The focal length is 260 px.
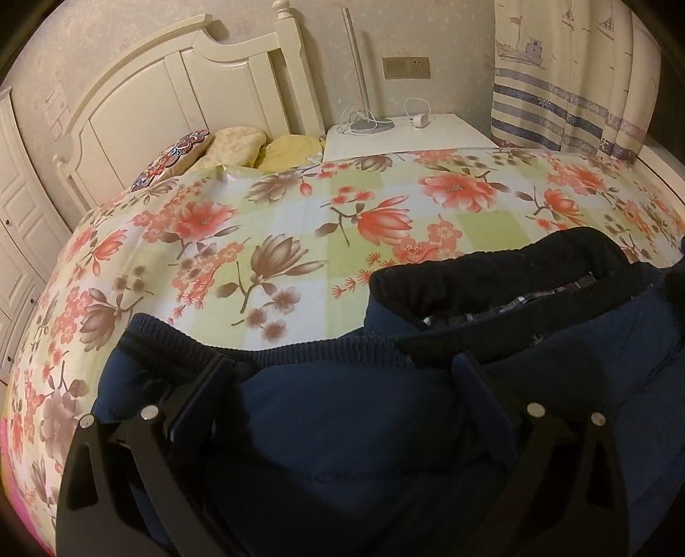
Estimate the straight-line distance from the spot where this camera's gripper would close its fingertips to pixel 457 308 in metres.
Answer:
0.069

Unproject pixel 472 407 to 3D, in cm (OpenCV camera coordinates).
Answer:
(5.1, 4.9, 8.7)

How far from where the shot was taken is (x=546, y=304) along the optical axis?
0.116 m

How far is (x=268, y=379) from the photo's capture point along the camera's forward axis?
11.1 centimetres

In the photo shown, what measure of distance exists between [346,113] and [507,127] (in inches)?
23.01

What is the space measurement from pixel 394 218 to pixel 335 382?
0.534ft

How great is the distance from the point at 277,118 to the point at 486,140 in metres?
0.733

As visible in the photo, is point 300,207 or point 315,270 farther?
point 300,207

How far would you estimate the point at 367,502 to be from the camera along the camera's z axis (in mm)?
69

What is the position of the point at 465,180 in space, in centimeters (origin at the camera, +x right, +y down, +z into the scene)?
(13.3, -11.0, 24.9)

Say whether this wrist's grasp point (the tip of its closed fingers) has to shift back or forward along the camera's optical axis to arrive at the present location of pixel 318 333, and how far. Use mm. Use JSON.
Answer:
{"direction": "forward", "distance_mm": 36}

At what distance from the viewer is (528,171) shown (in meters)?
0.249

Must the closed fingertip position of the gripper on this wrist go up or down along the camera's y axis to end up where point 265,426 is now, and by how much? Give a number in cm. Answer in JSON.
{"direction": "down", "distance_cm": 2.5}

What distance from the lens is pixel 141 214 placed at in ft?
0.845

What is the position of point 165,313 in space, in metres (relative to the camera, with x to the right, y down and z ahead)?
(-0.163, 0.028, 0.204)

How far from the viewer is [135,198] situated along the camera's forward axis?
287mm

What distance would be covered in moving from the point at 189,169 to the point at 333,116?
1.848 ft

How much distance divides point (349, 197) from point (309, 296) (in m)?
0.125

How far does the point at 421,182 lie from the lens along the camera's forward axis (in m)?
0.258

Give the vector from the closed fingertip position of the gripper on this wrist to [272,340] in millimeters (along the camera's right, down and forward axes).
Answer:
(-46, 4, 38)

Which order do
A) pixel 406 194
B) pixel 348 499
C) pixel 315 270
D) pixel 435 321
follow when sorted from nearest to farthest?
pixel 348 499 < pixel 435 321 < pixel 315 270 < pixel 406 194

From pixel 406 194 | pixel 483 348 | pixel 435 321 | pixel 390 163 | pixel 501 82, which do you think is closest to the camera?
pixel 483 348

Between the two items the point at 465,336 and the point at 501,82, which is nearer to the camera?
the point at 465,336

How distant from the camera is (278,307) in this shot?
0.186 metres

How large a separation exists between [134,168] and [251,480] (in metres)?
1.405

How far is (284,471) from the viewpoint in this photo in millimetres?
83

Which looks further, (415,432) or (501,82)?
(501,82)
